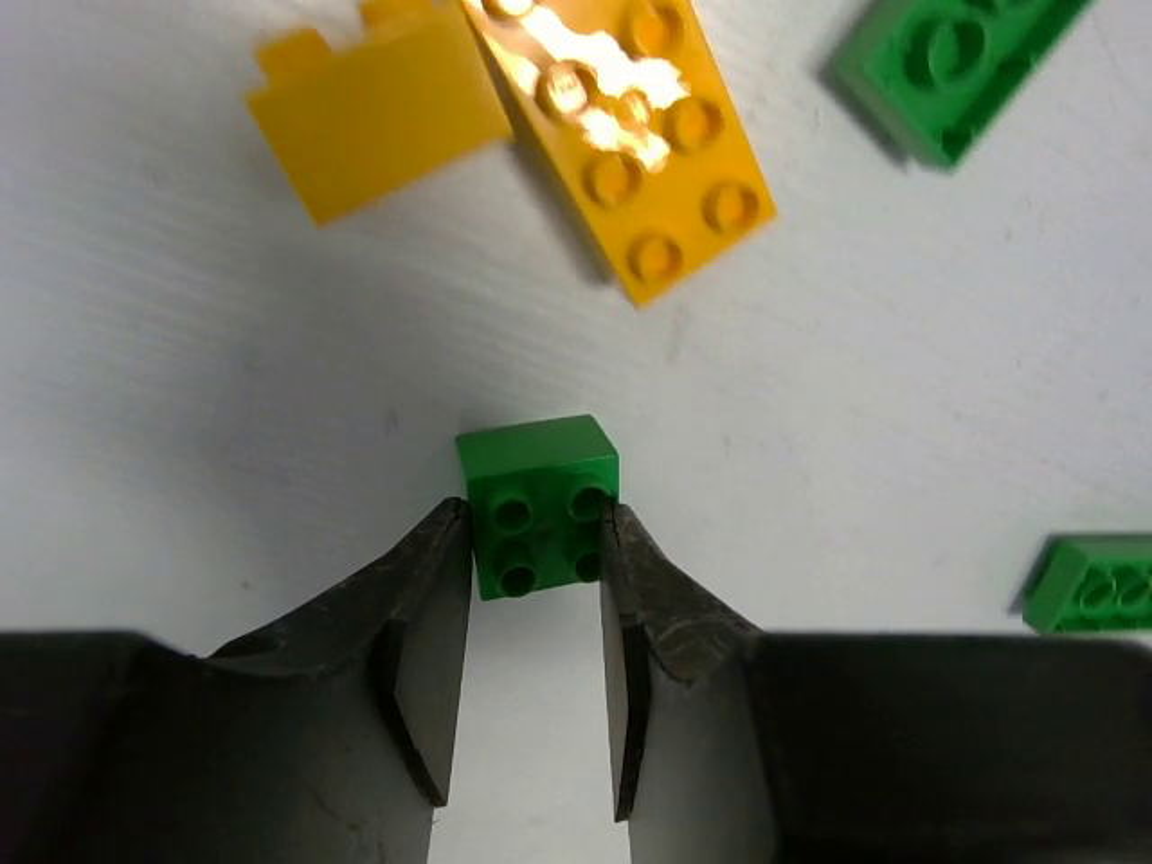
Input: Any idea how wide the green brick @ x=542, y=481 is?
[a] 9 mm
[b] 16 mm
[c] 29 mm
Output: c
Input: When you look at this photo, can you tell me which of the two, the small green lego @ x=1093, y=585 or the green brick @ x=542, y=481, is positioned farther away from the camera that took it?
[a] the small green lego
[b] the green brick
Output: a
